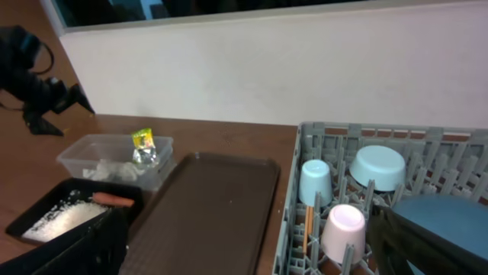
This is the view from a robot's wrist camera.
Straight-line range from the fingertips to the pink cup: 36.4 cm.
